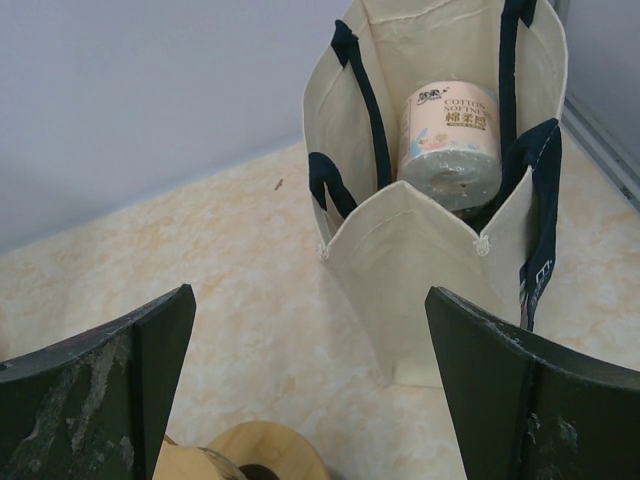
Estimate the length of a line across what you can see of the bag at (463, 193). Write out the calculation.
Real size ~ 15.4 cm
Endpoints: (311, 193), (557, 193)
Size in pixels = 557 - 311 = 246 px
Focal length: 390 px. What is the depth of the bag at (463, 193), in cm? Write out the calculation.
Distance = focal length * real size / size in pixels = 390 * 15.4 / 246 = 24.4 cm
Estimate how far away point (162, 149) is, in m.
0.711
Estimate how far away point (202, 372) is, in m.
0.507
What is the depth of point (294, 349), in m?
0.483
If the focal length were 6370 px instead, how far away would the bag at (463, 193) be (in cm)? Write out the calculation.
Distance = focal length * real size / size in pixels = 6370 * 15.4 / 246 = 398.8 cm
